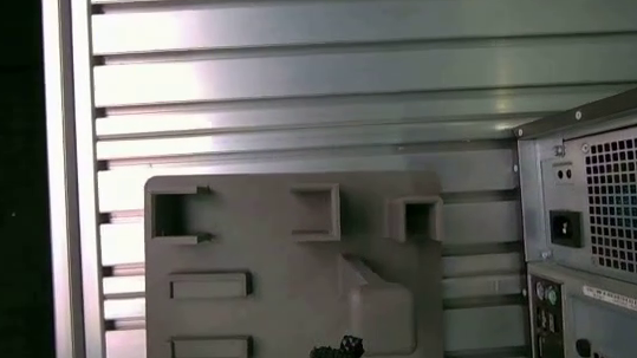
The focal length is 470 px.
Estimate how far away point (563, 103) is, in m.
0.357
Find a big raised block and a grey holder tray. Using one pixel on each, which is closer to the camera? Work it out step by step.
Big raised block: pixel (384, 307), depth ≈ 20.5 cm
Grey holder tray: pixel (281, 248), depth ≈ 34.2 cm
Depths: 20.5 < 34.2
Closer to the camera: big raised block
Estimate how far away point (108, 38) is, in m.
0.353
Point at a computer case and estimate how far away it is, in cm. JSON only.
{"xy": [624, 284], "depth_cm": 25.3}
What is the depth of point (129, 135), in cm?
35.2
